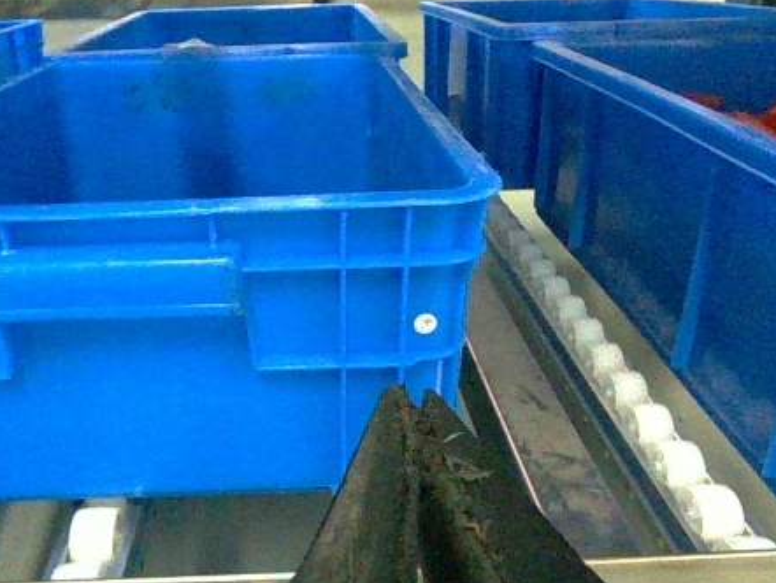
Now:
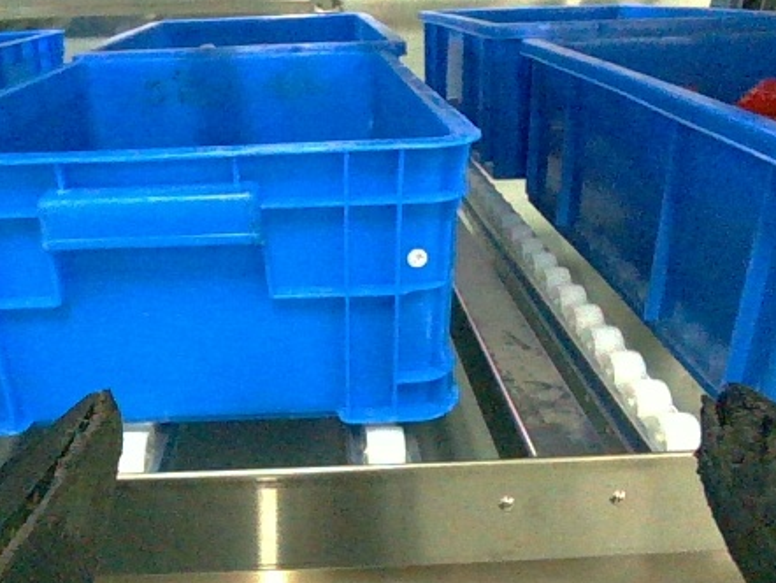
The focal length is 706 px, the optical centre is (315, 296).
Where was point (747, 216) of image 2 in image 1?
out of view
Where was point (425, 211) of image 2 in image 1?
[435, 273]
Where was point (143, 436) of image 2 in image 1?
[112, 512]
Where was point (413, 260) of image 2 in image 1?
[420, 326]
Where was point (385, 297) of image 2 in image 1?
[388, 368]
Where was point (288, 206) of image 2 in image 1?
[275, 269]
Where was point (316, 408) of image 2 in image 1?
[308, 484]
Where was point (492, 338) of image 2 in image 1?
[505, 394]
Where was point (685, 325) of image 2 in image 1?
[718, 374]
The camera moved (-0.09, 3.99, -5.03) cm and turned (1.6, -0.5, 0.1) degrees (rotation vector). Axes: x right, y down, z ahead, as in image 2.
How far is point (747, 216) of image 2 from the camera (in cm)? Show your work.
Same point in image 1: out of view, so can't triangulate
Depth by eye ≈ 37.0 cm
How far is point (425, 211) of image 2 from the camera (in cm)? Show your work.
Same point in image 1: (435, 273)
Lens distortion: small
Without the rotation = (435, 273) rotated by (-1.6, 0.5, -0.1) degrees = (441, 292)
Parallax in y = 292 − 211 = 81 px
Pixels from centre = 292 − 296 = -4 px
Depth = (focal length × move down − pixels from centre × move ahead) ÷ parallax = (706 × 3.99 − (-4) × (-5.03)) ÷ 81 = (2816.94 − 20.12) ÷ 81 = 2796.82 ÷ 81 = 34.5 cm
